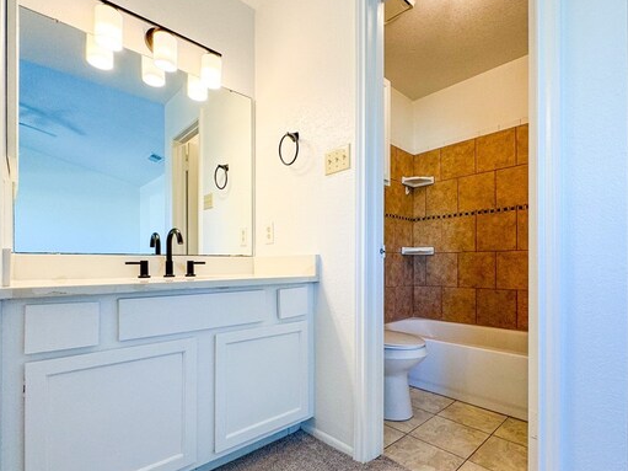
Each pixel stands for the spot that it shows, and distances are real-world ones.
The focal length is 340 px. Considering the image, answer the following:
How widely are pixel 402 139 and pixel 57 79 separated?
2425mm

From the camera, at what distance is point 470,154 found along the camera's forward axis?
2.72 metres

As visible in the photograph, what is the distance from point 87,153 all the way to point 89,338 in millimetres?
963

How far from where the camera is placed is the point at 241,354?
4.49ft

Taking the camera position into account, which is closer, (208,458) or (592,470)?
(592,470)

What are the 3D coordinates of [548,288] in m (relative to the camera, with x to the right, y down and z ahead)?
(0.65, 0.15, 0.90)

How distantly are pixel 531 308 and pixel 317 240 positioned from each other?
0.92m

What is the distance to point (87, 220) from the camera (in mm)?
1562

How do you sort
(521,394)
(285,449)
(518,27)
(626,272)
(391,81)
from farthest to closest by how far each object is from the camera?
1. (391,81)
2. (518,27)
3. (521,394)
4. (285,449)
5. (626,272)

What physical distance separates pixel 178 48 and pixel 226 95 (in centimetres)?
32

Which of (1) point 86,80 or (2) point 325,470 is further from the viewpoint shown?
(1) point 86,80

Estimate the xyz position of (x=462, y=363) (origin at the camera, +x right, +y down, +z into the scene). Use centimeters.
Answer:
(93, 80, 204)

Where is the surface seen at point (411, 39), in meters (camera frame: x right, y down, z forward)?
(0.68, -1.35, 2.35)

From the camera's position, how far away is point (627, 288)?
2.64 feet

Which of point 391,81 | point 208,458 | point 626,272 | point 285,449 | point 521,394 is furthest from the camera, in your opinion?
point 391,81

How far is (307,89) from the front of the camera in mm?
1733

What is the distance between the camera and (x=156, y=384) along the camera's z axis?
3.78 feet

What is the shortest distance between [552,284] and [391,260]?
1.86m

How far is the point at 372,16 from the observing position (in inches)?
58.6

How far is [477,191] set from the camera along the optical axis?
8.72 ft

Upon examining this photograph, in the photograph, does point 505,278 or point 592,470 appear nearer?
point 592,470

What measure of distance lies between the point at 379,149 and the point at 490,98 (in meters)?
1.76

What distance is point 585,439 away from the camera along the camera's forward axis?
840 mm
